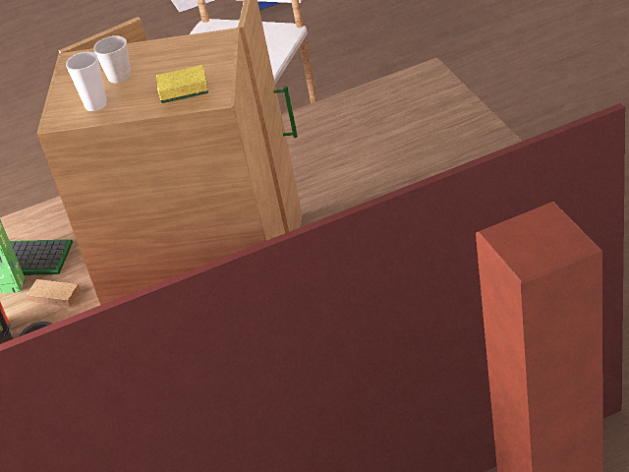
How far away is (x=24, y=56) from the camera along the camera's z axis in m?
5.489

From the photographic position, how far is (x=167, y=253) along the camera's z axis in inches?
105.80

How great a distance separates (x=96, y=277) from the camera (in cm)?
273.1

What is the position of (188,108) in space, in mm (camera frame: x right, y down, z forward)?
(-255, -257, 2462)

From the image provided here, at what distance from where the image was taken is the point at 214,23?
4527mm

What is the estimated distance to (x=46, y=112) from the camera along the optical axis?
2.534 m

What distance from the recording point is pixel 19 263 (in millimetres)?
3286

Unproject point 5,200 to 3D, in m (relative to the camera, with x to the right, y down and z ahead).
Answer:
(-1.184, -0.137, 4.674)

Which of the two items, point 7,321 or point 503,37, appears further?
point 503,37

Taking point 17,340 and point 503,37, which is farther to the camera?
point 503,37

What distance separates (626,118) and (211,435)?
7.538 feet

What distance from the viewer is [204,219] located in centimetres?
262.7

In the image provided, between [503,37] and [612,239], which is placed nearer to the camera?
[612,239]

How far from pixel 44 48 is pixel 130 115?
10.534ft

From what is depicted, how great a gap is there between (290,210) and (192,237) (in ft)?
1.602

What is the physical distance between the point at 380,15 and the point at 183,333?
2.940 m

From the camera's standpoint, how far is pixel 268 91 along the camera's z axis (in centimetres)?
291.7
